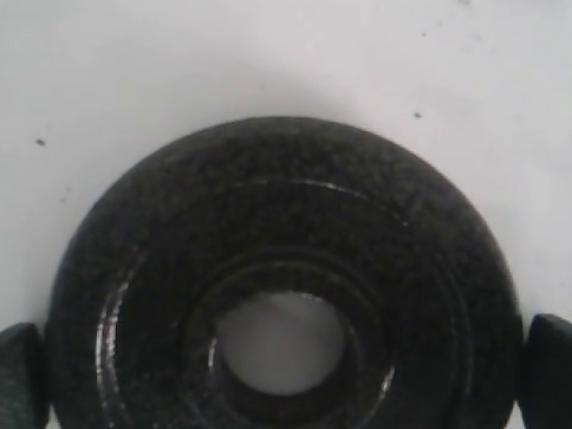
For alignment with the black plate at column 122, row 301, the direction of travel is left.
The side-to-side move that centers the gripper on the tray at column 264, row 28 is 5 mm to the left.
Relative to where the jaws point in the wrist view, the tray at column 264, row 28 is 67 mm up.
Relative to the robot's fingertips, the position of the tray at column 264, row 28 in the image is higher.
